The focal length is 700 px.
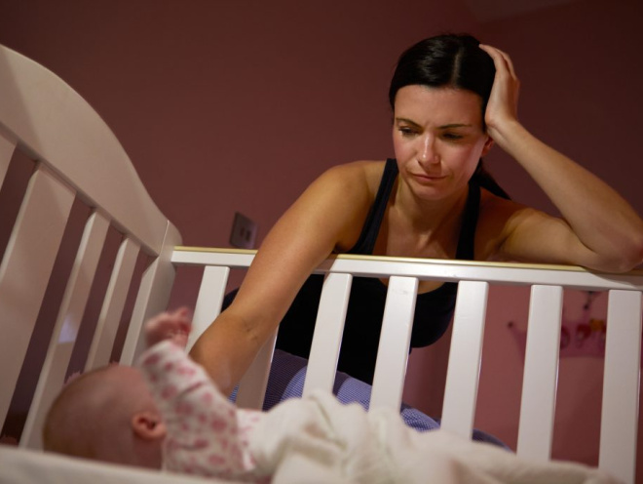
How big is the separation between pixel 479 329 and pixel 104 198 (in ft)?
2.00

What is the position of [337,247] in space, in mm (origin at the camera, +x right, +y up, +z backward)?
(27, -9, -1194)

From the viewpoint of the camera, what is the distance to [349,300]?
1.25 metres

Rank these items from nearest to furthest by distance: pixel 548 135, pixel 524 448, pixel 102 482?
pixel 102 482, pixel 524 448, pixel 548 135

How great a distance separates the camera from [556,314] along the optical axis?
105cm

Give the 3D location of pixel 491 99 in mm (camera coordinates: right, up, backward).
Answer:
(274, 230, -1137)

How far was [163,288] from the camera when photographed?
1272 millimetres

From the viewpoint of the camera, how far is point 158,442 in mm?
586

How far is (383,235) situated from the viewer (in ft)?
4.14

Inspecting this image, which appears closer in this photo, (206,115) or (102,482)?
(102,482)

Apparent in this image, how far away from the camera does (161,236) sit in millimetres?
1276

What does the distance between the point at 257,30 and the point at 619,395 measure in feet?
4.72

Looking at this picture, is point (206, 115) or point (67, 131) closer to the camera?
point (67, 131)

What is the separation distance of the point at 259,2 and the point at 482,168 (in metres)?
0.96

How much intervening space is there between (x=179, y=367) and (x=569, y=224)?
74 cm

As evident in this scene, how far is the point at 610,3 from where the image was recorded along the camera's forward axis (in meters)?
2.73

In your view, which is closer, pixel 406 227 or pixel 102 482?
pixel 102 482

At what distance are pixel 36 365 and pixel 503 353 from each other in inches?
67.6

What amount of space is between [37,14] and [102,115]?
0.24 meters

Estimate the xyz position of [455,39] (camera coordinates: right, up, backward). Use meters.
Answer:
(0.22, 0.34, -1.18)

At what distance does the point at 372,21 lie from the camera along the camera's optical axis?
247 centimetres

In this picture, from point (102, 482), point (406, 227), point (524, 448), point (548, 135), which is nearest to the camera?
point (102, 482)

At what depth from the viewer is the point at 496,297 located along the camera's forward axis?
8.57 feet
